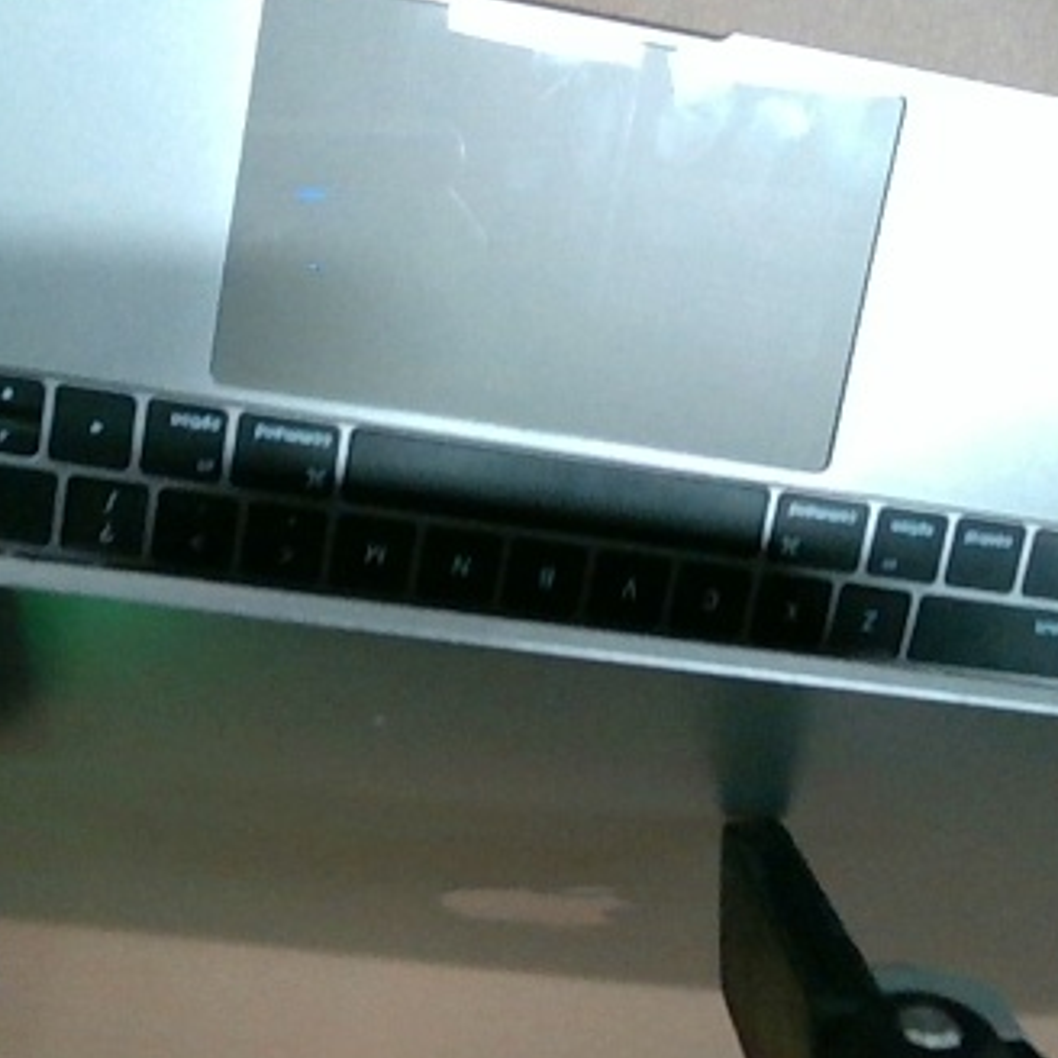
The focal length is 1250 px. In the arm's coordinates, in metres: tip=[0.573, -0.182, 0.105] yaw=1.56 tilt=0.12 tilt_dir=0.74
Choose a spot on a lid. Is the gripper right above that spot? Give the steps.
Lid: pixel (366, 788)
Going straight down, the gripper lands at: (359, 827)
Offset right in the picture ≈ 0.001 m
Offset up in the picture ≈ 0.014 m
Picture right, in the arm's axes = (cos(yaw), sin(yaw)) = (cos(1.56), sin(1.56)) = (0.011, 1.000)
Picture up, in the arm's axes = (-sin(yaw), cos(yaw)) = (-1.000, 0.011)
Move = offset right * picture right + offset up * picture up = 0.001 * (0.011, 1.000) + 0.014 * (-1.000, 0.011) = (-0.014, 0.001) m
Target = tip + move = (0.573, -0.182) + (-0.014, 0.001) = (0.559, -0.181) m
Distance to move = sqrt((-0.014)^2 + 0.001^2) = 0.014 m
Lined up (within 0.02 m)? 0.014 < 0.02, so yes
